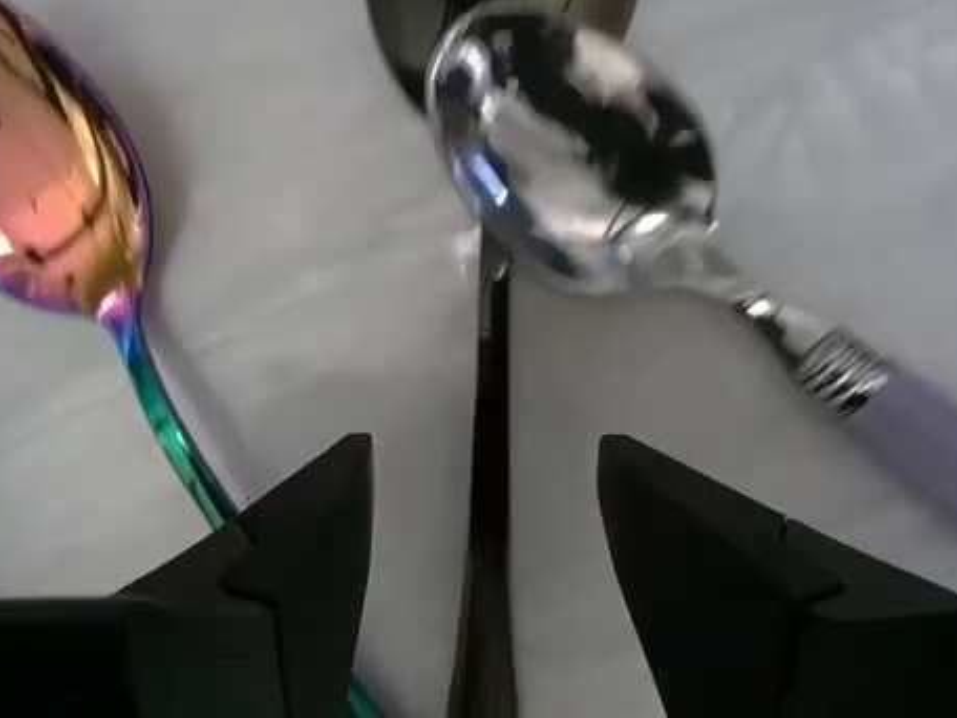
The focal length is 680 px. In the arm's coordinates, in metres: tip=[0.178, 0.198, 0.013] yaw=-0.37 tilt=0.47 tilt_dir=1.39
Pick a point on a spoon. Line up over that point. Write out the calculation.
Spoon: pixel (565, 127)
Spot straight below the gripper: (487, 465)
Gap right in the image: about 0.012 m
Gap up in the image: about 0.047 m
Image right, in the arm's axes = (cos(yaw), sin(yaw)) = (cos(-0.37), sin(-0.37)) = (0.932, -0.362)
Image up, in the arm's axes = (-sin(yaw), cos(yaw)) = (0.362, 0.932)
Move = gap right * image right + gap up * image up = 0.012 * (0.932, -0.362) + 0.047 * (0.362, 0.932) = (0.028, 0.039) m
Target = tip + move = (0.178, 0.198) + (0.028, 0.039) = (0.206, 0.237) m
Length of the move = sqrt(0.028^2 + 0.039^2) = 0.048 m
Lined up already (within 0.02 m)? 0.048 >= 0.02, so no
